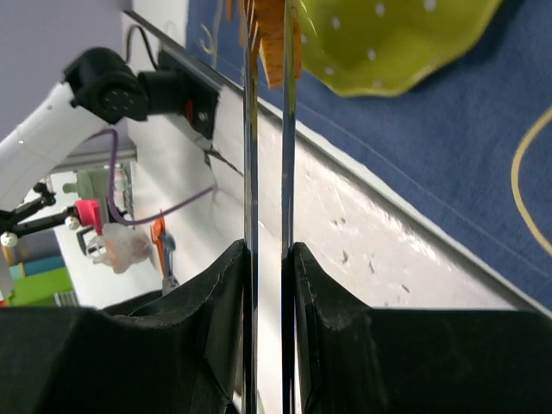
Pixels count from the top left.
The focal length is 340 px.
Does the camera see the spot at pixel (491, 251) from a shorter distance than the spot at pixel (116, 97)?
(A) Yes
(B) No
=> A
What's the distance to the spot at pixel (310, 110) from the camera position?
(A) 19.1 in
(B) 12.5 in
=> B
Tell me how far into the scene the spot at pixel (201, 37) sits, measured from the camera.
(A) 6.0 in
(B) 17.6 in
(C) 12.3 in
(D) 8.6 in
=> B
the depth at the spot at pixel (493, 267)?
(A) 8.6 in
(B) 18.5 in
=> A
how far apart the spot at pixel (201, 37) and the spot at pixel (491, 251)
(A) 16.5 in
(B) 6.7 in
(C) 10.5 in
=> A
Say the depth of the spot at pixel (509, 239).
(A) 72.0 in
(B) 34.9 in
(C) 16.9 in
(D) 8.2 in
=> D
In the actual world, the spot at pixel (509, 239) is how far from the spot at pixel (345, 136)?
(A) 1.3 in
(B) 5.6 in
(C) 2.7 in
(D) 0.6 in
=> B
